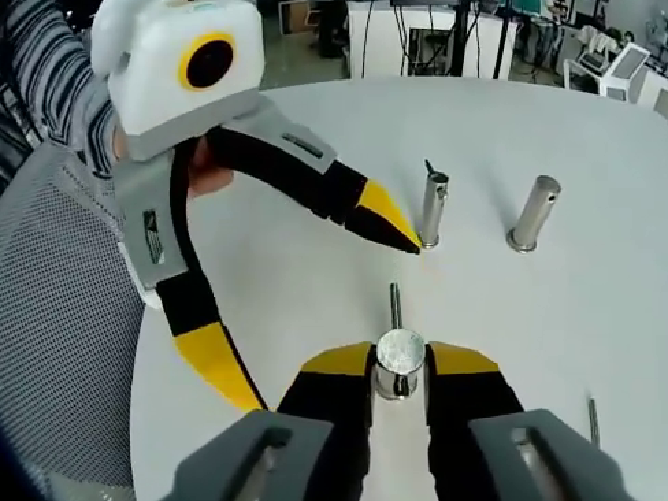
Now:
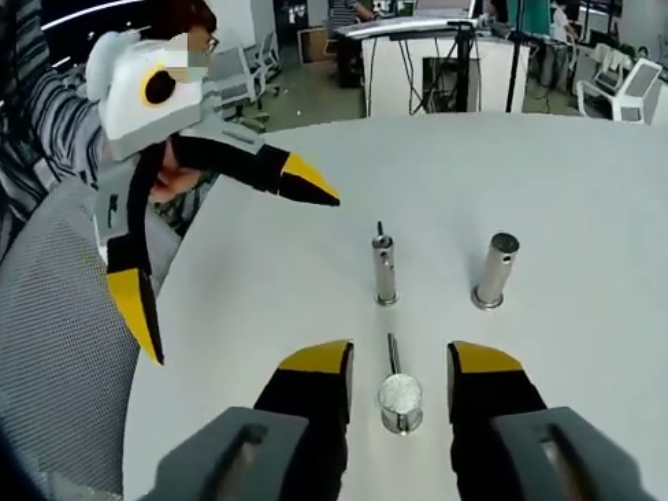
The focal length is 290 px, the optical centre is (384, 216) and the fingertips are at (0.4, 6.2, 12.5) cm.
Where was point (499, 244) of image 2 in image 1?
[544, 184]
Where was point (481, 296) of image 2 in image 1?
[517, 239]
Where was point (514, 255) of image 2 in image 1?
[556, 196]
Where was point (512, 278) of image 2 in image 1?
[548, 221]
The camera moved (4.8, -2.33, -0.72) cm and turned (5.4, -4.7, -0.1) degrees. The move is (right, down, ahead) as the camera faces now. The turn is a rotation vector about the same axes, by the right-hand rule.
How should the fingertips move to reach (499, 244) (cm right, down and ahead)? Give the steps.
Match in image 1: (544, 184)
Lens distortion: too large to triangulate
Estimated depth ~ 17.7 cm
Right of the camera ~ 7.4 cm
Down from the camera ~ 1.8 cm
From the fingertips = (right, down, depth) - fingertips = (7.4, 1.8, 17.7) - (0.4, 6.2, 12.5) = (7.0, -4.4, 5.2) cm
Between the fingers? no
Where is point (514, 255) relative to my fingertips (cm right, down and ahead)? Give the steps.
Match in image 1: (556, 196)
Lens distortion: too large to triangulate
Estimated depth ~ 17.3 cm
Right of the camera ~ 8.3 cm
Down from the camera ~ 2.5 cm
From the fingertips = (right, down, depth) - fingertips = (8.3, 2.5, 17.3) - (0.4, 6.2, 12.5) = (7.9, -3.7, 4.8) cm
Between the fingers? no
